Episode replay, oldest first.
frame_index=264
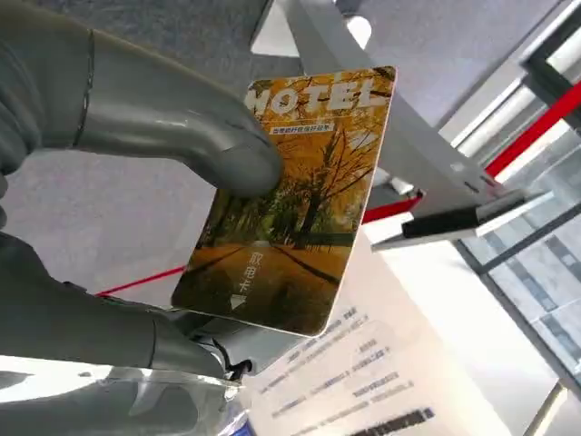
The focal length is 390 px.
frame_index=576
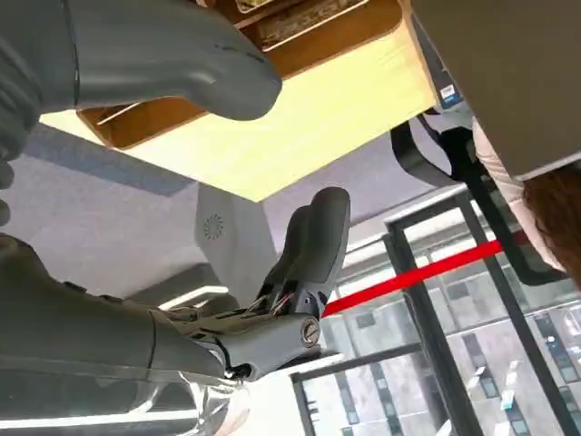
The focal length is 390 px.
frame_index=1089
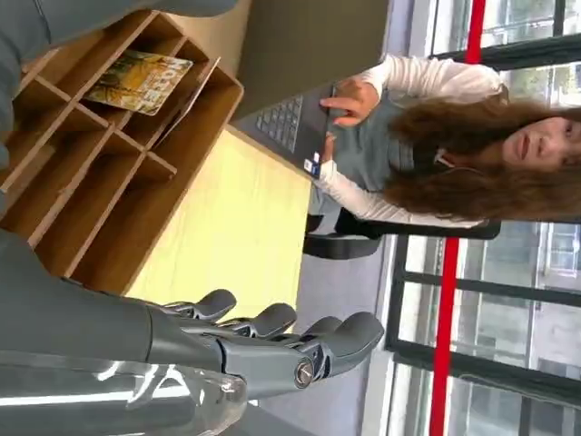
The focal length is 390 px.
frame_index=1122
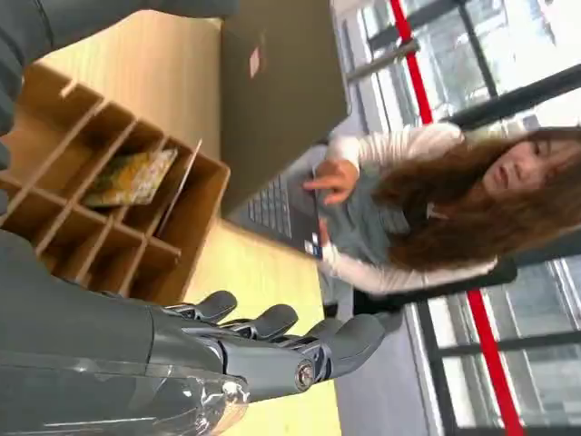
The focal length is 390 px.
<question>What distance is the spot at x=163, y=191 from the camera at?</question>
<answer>approx. 0.299 m</answer>
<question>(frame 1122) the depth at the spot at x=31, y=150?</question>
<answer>approx. 0.308 m</answer>
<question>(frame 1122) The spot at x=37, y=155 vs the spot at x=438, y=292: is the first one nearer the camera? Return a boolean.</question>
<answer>true</answer>
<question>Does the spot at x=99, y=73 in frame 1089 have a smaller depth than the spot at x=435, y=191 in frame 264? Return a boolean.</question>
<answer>true</answer>
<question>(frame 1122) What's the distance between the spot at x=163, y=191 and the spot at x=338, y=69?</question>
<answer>approx. 0.200 m</answer>
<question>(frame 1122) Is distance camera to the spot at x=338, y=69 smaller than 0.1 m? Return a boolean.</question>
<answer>false</answer>
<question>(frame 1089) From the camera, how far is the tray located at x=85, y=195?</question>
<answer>approx. 0.269 m</answer>
